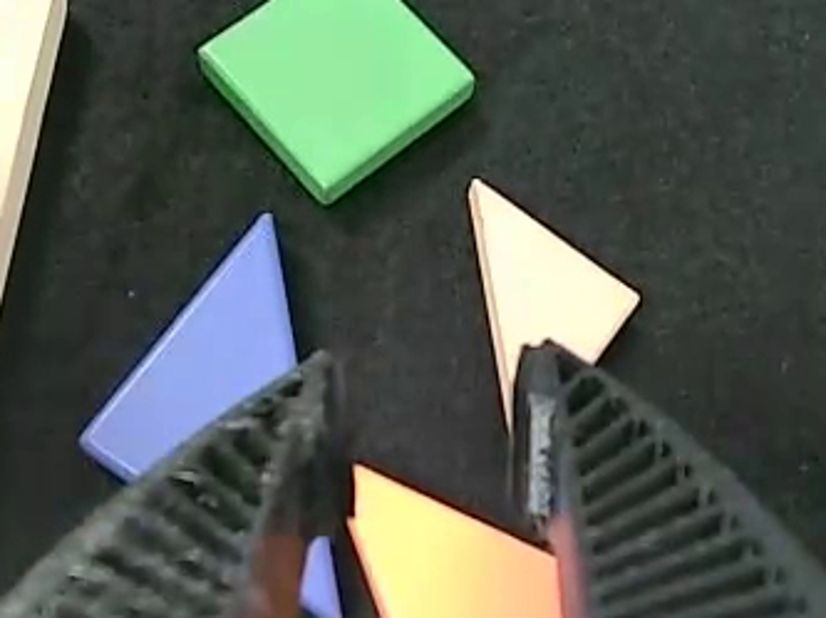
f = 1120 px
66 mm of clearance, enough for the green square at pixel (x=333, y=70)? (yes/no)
yes

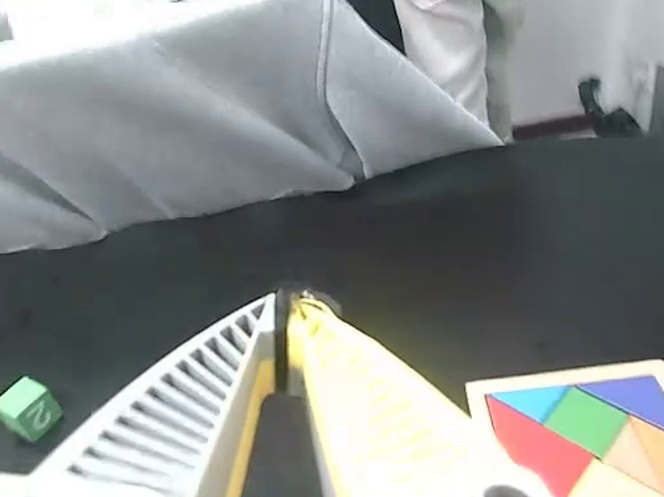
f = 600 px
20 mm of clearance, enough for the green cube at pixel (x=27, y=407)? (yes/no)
no

